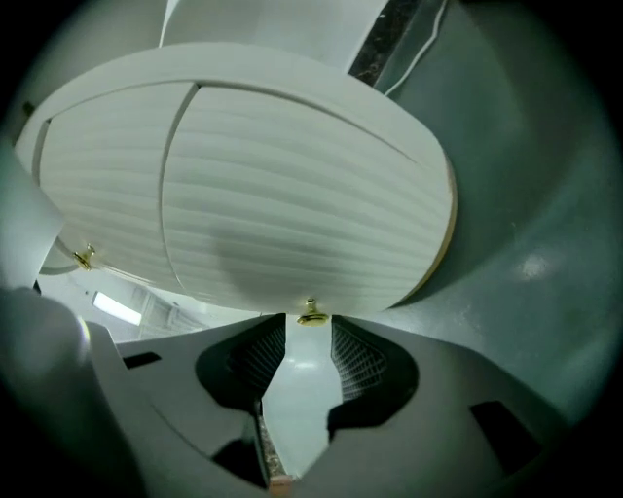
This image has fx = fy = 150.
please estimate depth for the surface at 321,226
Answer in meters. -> ~0.086 m
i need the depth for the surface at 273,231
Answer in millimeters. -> ~83 mm
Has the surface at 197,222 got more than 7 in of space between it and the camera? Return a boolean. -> False
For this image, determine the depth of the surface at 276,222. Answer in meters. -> ~0.080 m
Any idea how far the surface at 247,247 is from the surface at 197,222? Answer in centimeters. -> ~3.3 cm
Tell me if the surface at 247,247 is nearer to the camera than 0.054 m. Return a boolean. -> False
